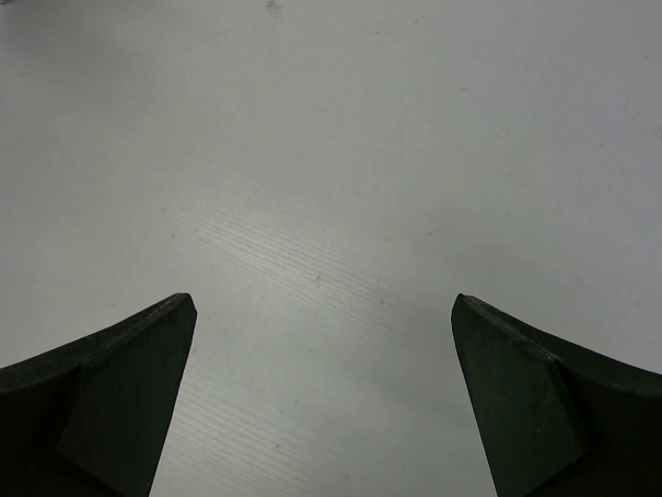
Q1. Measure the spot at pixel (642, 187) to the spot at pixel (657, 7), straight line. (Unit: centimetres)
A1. around 18.7 cm

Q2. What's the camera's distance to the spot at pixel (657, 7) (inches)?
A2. around 16.0 in

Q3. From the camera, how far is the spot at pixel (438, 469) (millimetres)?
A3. around 312 mm

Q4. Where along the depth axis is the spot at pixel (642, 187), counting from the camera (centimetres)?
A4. around 36.2 cm

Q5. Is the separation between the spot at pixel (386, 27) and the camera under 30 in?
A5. yes

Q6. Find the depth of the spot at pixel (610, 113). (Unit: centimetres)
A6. around 37.9 cm

